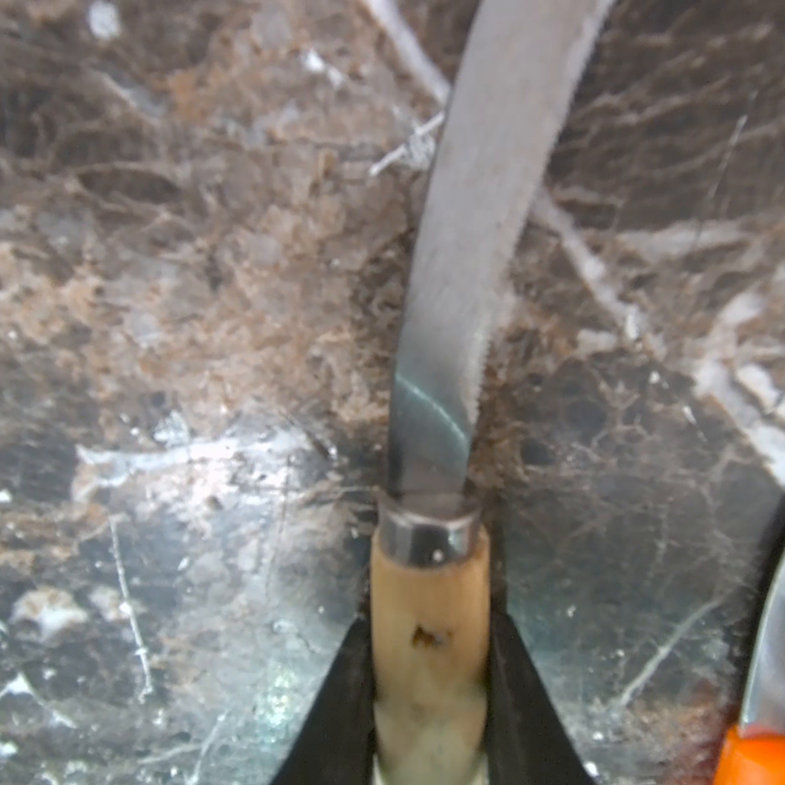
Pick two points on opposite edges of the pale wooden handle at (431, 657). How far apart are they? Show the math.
Physical size ~ 1.9 cm
Edges: (373, 657), (486, 657)
Size in the image = 486 - 373 = 113 px
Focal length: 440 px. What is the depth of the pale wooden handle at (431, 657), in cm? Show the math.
Depth = focal length * physical size / size in the image = 440 * 1.9 / 113 = 7.4 cm
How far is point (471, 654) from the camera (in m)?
0.07
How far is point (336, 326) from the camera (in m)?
0.07
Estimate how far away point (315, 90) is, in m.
0.06
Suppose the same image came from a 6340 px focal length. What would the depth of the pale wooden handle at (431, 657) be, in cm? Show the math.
Depth = focal length * physical size / size in the image = 6340 * 1.9 / 113 = 106.6 cm
